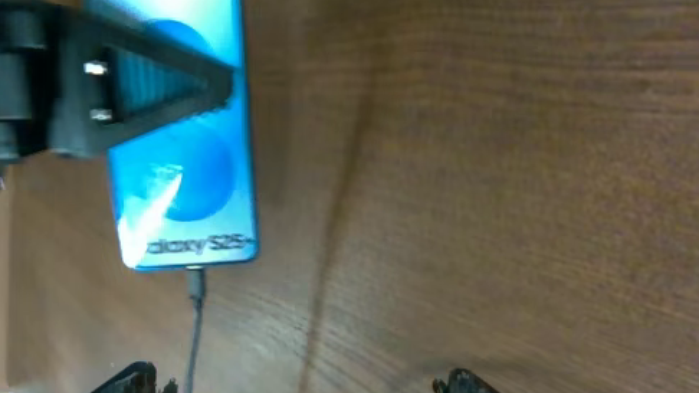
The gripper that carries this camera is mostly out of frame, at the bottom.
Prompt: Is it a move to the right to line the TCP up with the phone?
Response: no

